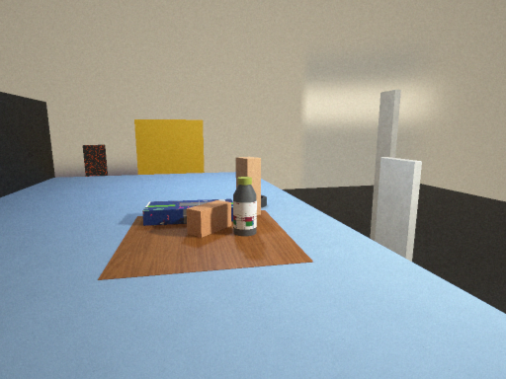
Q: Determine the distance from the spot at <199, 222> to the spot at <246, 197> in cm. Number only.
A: 11
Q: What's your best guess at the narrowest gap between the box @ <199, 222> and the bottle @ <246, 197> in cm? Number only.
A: 3
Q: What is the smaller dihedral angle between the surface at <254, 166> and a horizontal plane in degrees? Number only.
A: 90
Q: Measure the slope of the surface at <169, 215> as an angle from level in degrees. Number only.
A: 90
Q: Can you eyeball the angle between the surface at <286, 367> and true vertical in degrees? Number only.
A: 90
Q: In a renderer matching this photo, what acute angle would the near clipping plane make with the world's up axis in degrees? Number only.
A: 11
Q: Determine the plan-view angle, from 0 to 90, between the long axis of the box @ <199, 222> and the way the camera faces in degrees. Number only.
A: 35
